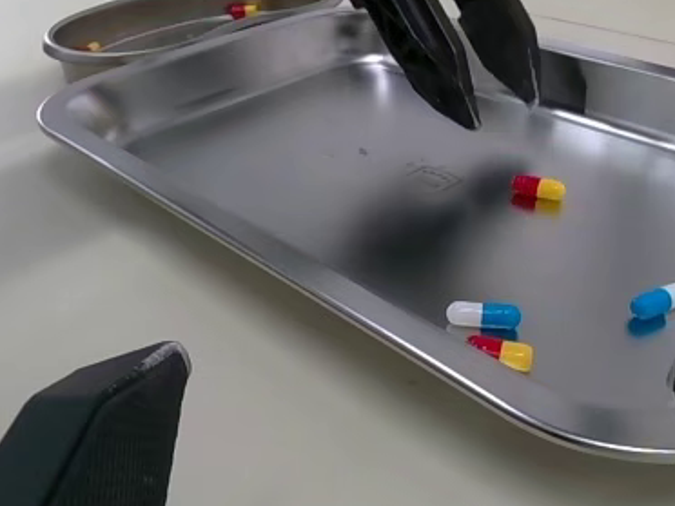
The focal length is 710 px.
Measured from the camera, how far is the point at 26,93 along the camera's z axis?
404mm

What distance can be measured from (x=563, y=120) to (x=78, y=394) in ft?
0.96

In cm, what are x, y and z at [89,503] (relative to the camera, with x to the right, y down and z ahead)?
(-2.4, 2.4, 6.7)

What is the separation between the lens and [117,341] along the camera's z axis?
21.7cm

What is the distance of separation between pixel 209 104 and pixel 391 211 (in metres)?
0.13

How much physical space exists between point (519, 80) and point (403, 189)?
79 millimetres

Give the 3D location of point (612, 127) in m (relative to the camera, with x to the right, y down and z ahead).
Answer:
(0.121, -0.055, 0.311)

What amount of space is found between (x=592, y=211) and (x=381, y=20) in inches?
4.49

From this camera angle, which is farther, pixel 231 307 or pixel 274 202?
pixel 274 202

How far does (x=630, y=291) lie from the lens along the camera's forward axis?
0.21 metres

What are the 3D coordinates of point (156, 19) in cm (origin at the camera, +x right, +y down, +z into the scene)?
(-11.4, -14.7, 47.2)

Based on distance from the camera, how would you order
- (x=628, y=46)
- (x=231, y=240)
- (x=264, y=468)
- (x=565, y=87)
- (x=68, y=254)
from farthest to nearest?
(x=628, y=46), (x=565, y=87), (x=68, y=254), (x=231, y=240), (x=264, y=468)

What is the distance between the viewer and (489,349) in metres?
0.19

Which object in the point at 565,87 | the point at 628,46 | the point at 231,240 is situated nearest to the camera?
the point at 231,240

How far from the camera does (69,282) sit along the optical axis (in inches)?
9.74

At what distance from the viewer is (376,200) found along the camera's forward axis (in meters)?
0.28

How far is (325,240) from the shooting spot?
25.2cm

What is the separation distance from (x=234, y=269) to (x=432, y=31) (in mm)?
118

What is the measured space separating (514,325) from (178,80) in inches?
8.53

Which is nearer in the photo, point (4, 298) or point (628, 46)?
point (4, 298)

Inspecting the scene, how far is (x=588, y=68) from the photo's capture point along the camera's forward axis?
317mm

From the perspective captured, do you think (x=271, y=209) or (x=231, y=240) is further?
(x=271, y=209)

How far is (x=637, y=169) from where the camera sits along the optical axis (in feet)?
0.92
